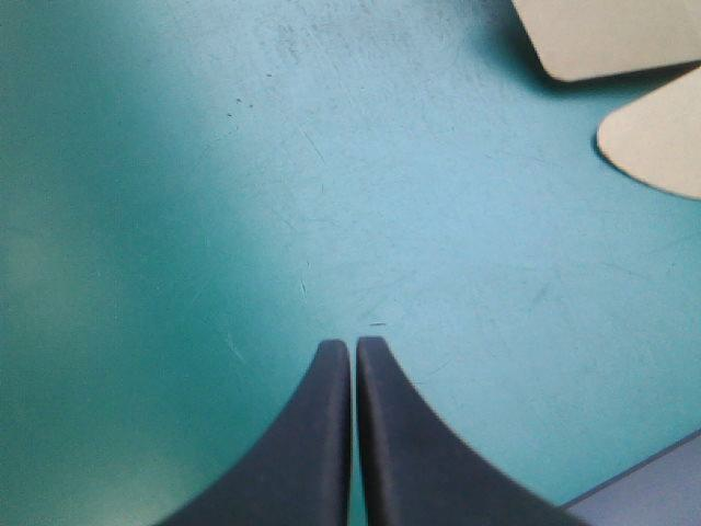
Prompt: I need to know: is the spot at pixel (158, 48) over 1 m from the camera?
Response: no

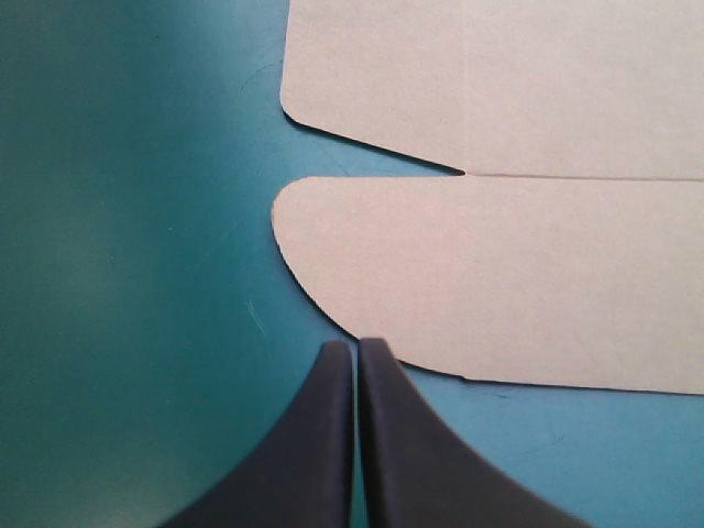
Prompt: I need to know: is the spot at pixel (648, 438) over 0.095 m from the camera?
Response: yes

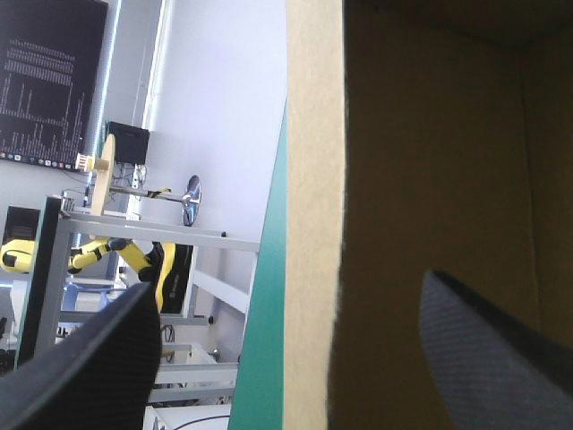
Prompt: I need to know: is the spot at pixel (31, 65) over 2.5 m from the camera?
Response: yes

